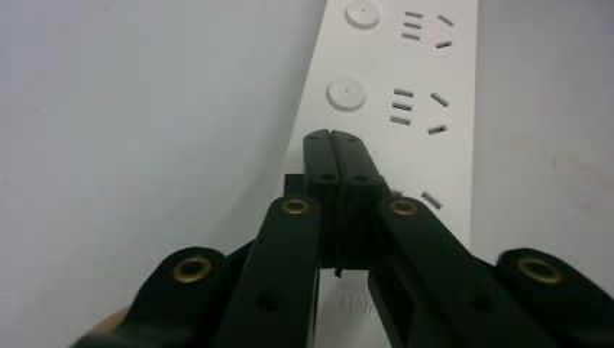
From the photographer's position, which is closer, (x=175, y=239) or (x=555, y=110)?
(x=175, y=239)

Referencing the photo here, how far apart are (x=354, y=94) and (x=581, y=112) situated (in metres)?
0.131

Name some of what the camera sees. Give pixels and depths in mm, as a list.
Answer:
- power strip [404, 87]: 129 mm

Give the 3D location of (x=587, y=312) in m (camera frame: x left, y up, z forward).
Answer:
(-0.046, -0.023, 0.052)

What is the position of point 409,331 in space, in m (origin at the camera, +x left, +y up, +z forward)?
(-0.021, -0.032, 0.064)

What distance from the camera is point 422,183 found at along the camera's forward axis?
102 mm

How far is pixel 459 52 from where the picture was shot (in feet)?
0.449

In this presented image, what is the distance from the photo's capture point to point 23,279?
0.125m

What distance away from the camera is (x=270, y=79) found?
0.537 ft

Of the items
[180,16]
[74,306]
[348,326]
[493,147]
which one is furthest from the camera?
[180,16]

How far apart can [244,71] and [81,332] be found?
0.134m

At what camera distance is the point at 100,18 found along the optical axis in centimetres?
17.4

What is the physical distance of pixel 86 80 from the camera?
0.159m

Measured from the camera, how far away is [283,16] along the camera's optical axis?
179 mm

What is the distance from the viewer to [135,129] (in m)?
0.151

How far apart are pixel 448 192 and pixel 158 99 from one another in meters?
0.139

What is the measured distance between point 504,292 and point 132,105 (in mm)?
167

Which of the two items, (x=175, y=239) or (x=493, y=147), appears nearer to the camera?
(x=175, y=239)
